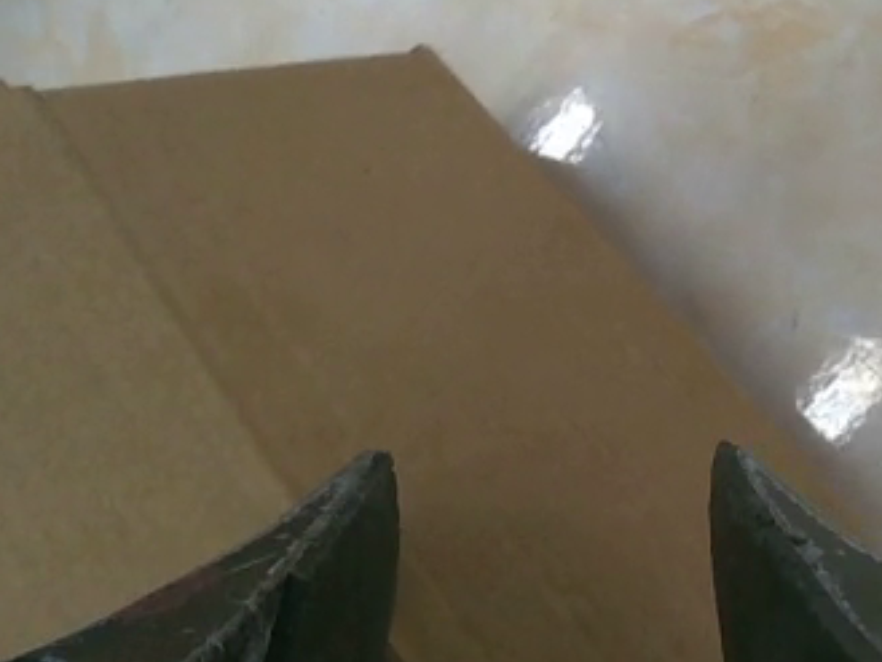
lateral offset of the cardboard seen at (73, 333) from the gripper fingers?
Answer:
Left: 7.2 centimetres.
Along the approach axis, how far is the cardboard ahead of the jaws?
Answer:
2.0 centimetres.
